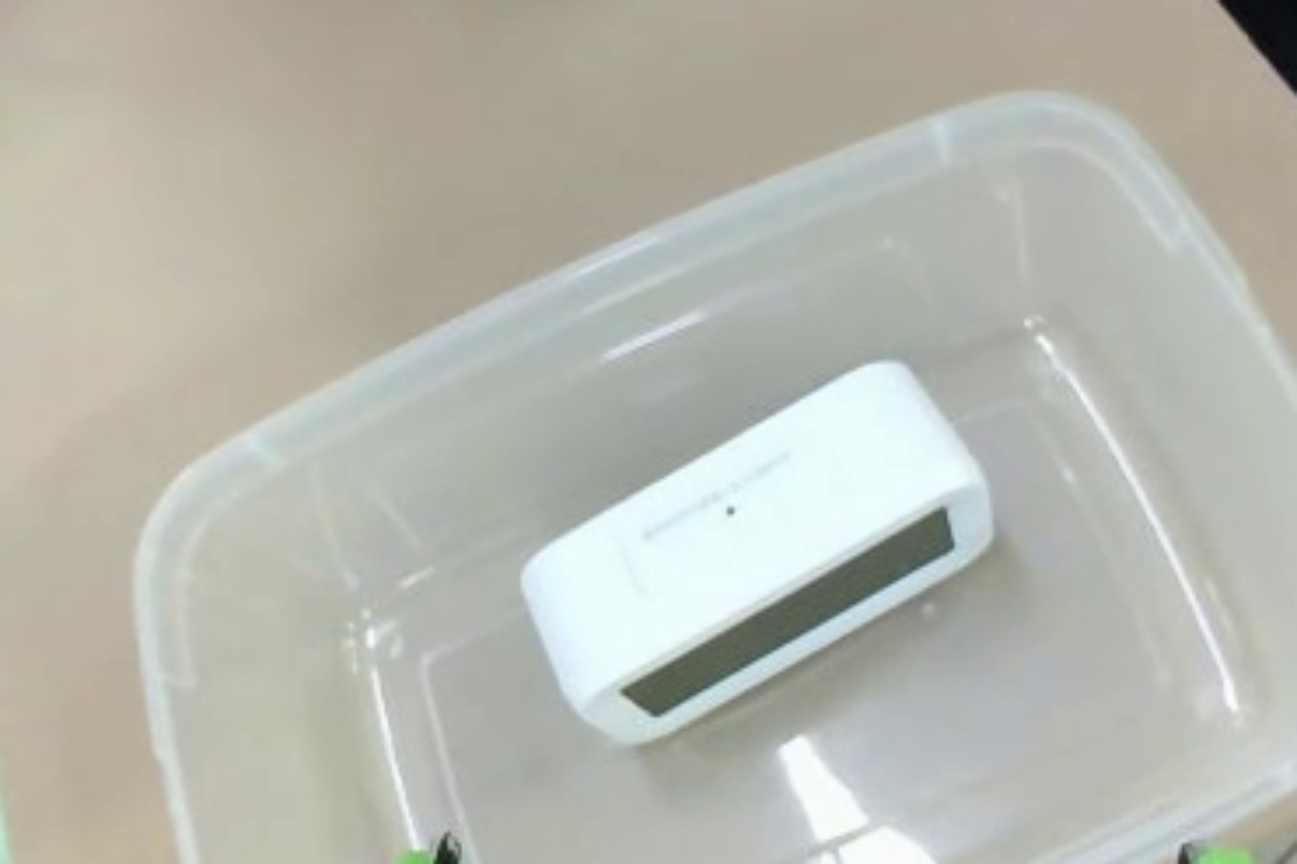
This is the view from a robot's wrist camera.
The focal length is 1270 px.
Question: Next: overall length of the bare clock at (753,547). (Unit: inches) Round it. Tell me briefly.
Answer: Probably 5 in.

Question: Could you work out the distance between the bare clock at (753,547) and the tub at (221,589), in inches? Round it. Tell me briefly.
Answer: About 7 in, straight-line.

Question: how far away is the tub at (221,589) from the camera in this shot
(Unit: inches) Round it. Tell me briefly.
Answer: Maybe 15 in.

